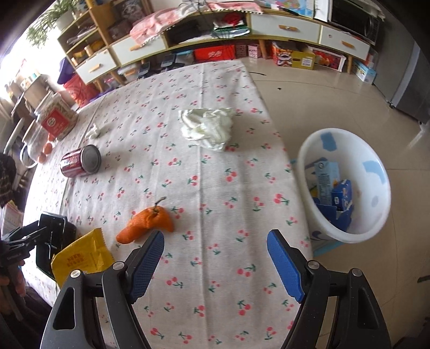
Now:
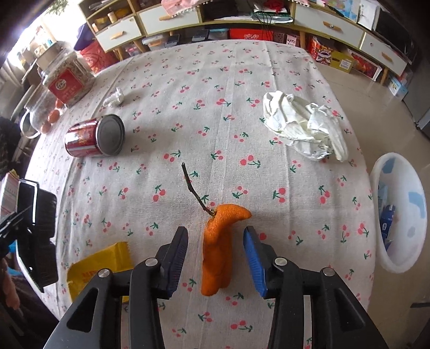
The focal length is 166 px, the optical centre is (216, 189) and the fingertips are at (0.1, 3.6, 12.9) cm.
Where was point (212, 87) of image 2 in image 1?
[156, 115]
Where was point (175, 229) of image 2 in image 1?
[129, 213]
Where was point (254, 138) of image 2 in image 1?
[179, 146]
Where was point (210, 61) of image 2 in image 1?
[158, 92]
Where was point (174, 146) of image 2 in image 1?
[130, 161]
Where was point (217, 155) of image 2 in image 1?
[155, 162]
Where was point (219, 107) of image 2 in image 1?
[159, 129]
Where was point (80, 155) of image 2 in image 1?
[72, 175]
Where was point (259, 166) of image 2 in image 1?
[180, 164]
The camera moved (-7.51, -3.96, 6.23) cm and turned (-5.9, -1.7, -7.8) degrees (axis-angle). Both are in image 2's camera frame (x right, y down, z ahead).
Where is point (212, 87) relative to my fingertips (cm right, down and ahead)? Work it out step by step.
In image 1: (156, 115)
Lens distortion: too large to triangulate
Estimated depth ~ 19.1 cm
Right of the camera ~ -0.5 cm
Down from the camera ~ -13.5 cm
From the fingertips = (right, down, depth) - fingertips = (-0.5, -13.5, 19.1) - (0.1, 3.6, 12.9) = (-0.6, -17.1, 6.2) cm
Would the fingertips close on that exact spot? no
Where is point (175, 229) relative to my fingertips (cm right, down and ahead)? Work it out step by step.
In image 1: (129, 213)
Lens distortion: large, but it mostly cancels out here
Without the rotation = (129, 213) rotated by (5.9, 1.7, 7.8) degrees = (134, 184)
Shift in y = 184 - 229 = -45 px
Pixels from centre = 184 - 189 = -5 px
Depth = (focal length * move down - pixels from centre * move ahead) / shift = (166 * (-3.96) - (-5) * 6.23) / (-45) = (-657.36 - (-31.15)) / (-45) = -626.21 / (-45) = 13.9 cm
Right of the camera ~ -3.6 cm
Down from the camera ~ 3.5 cm
From the fingertips = (right, down, depth) - fingertips = (-3.6, 3.5, 13.9) - (0.1, 3.6, 12.9) = (-3.7, -0.1, 1.0) cm
Would the fingertips close on that exact spot? maybe
